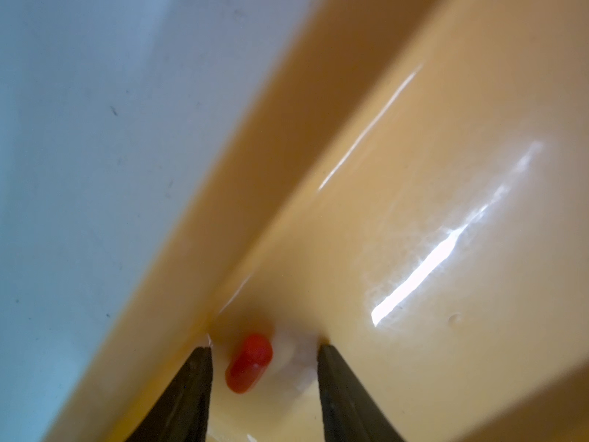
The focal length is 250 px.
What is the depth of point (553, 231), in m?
0.073
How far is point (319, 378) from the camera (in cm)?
9.4
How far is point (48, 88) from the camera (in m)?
0.082
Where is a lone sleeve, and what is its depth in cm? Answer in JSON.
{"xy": [249, 368], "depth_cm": 9.4}
